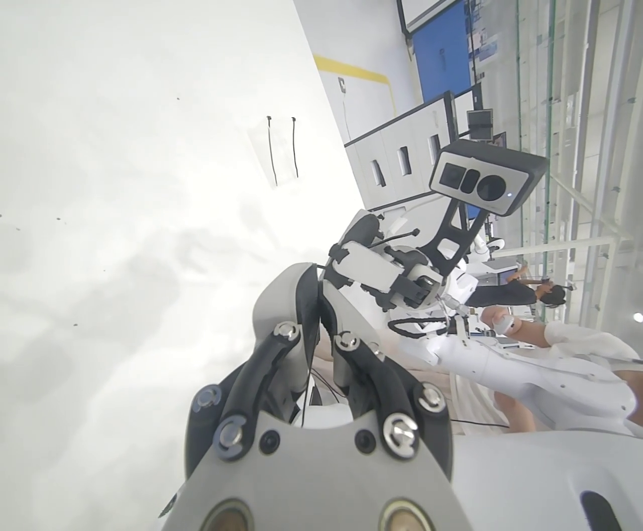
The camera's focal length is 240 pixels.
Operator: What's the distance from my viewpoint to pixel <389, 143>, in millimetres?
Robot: about 1037 mm
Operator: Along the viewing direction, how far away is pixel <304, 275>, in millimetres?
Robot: about 121 mm
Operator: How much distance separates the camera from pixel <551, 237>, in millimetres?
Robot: about 3804 mm
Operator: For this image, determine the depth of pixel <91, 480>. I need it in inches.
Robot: about 7.2 in
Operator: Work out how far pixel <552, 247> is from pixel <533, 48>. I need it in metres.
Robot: about 2.875 m
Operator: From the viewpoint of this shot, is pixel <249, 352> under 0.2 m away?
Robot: no
